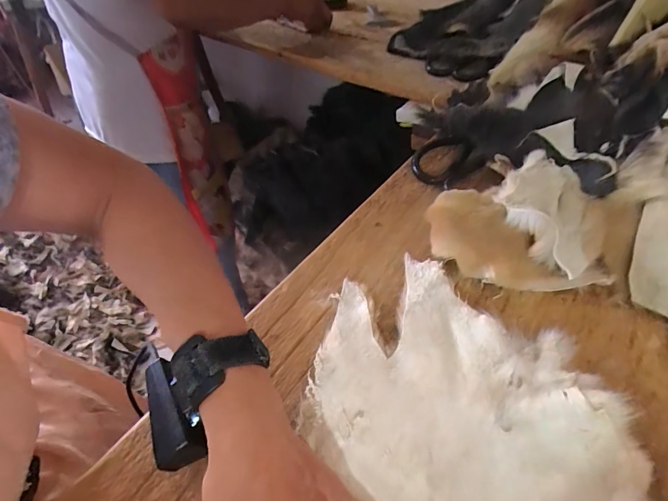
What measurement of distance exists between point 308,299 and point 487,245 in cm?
16.9

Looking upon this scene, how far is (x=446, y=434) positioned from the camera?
0.843 feet

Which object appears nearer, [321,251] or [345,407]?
[345,407]

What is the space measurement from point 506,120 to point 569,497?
13.73 inches

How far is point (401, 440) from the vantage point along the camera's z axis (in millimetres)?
259

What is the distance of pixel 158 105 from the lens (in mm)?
835

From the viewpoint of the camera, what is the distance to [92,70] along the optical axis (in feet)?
2.579

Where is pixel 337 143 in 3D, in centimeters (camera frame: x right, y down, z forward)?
(1.1, -36.0, 130.4)

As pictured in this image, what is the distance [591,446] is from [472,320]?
108 mm

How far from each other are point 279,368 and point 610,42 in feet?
1.715

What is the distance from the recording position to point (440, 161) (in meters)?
0.468

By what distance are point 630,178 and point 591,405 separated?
0.211 metres

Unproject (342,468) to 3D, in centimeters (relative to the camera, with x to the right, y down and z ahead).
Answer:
(0.5, 14.5, 24.8)

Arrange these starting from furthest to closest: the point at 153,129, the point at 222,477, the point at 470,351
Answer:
the point at 153,129, the point at 470,351, the point at 222,477

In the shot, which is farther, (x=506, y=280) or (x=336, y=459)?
(x=506, y=280)

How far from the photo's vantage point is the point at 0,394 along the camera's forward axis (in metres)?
0.204

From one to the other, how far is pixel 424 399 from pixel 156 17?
79.1 centimetres

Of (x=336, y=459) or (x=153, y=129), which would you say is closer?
(x=336, y=459)

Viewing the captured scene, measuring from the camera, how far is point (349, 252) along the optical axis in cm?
37.1

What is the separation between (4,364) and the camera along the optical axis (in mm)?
211

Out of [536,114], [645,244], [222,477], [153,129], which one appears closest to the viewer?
[222,477]

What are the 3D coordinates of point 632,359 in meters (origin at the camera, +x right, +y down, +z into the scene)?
(0.231, 0.085, 0.303)

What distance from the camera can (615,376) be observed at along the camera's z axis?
29.5 cm
